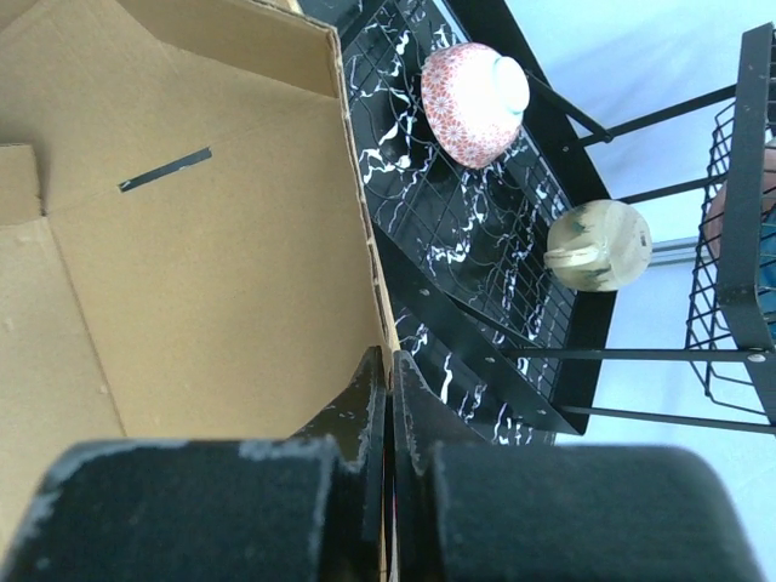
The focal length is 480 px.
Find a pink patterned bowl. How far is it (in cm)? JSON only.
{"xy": [475, 96], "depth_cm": 40.5}
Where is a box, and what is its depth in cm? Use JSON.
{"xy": [192, 290], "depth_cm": 18.6}
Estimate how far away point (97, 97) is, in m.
0.167
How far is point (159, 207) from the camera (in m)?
0.181
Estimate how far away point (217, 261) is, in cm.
18.0
